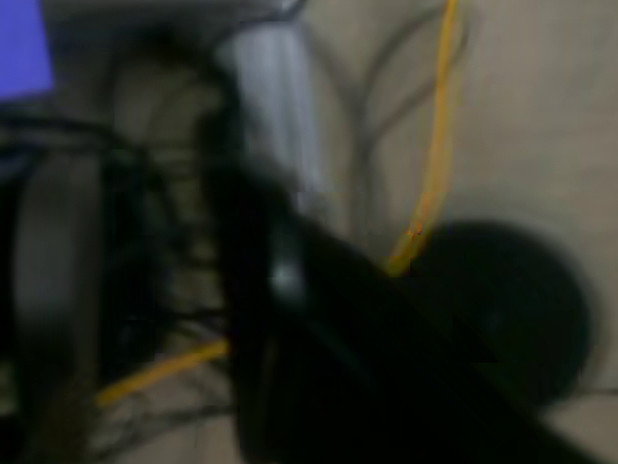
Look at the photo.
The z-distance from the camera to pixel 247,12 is 73.0 centimetres.
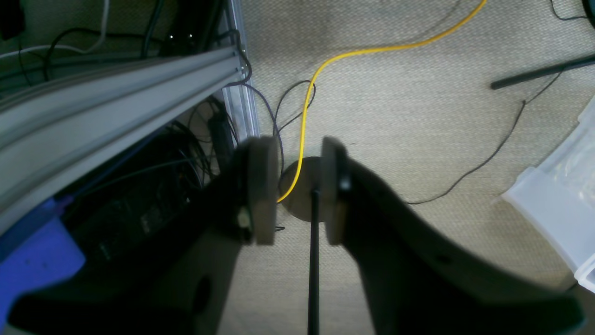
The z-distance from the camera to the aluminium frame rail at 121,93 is 22.6 centimetres.
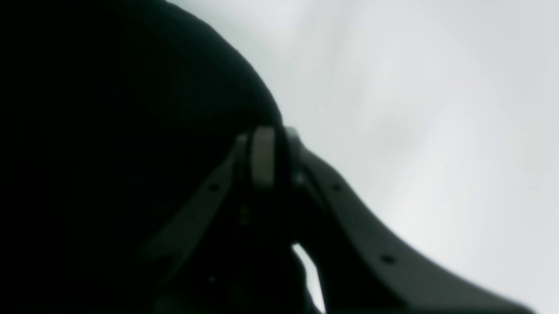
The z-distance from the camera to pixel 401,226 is 24.8 centimetres.
